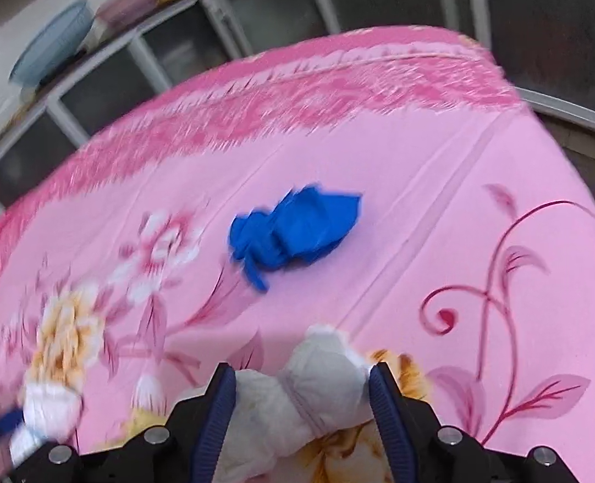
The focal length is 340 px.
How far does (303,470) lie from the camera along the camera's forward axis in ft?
0.398

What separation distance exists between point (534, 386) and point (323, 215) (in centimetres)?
12.8

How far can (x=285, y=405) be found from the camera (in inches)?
4.82

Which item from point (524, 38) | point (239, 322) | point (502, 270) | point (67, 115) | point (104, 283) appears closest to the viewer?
point (502, 270)

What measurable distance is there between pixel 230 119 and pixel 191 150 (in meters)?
0.055

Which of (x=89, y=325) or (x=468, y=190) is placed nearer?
(x=468, y=190)

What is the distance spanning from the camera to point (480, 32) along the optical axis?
30.36 inches

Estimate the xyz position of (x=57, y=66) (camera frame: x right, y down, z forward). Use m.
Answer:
(-1.099, -0.860, 1.115)

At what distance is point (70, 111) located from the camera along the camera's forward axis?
1124 mm

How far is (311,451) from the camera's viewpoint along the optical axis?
4.95 inches

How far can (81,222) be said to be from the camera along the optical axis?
0.346 m

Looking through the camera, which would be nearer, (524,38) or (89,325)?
(89,325)

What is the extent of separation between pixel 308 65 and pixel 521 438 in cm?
42.0

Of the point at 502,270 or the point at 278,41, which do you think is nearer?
the point at 502,270

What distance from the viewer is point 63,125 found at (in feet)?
3.666

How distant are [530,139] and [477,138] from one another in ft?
0.151

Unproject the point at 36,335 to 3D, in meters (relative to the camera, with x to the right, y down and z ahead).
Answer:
(-0.261, 0.083, 0.252)

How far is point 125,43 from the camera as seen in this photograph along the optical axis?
1.181m

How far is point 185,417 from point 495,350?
12.6 cm

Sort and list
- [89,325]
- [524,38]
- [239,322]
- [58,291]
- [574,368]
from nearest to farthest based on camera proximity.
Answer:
[574,368], [239,322], [89,325], [58,291], [524,38]

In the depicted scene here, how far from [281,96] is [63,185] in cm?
39.2

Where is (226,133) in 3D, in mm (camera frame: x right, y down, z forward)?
(-72, -112, 330)

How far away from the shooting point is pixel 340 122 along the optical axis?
0.272 metres
